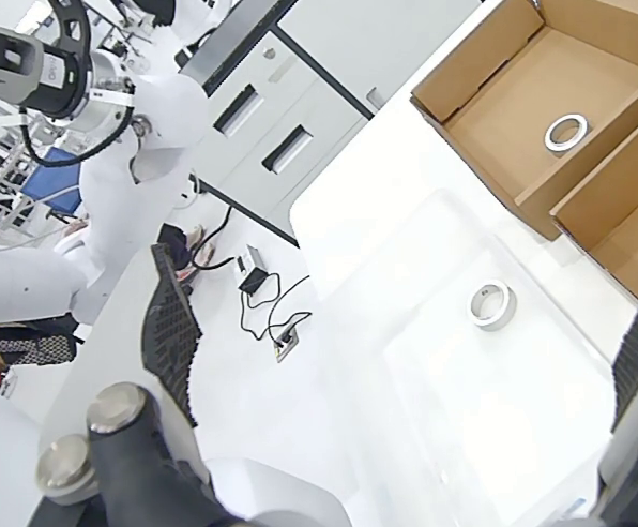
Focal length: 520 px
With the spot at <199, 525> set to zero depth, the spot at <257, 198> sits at 1.099 m.
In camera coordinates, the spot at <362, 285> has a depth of 0.672 m.
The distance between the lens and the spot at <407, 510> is 0.465 m.
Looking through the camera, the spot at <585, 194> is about 0.395 m away.
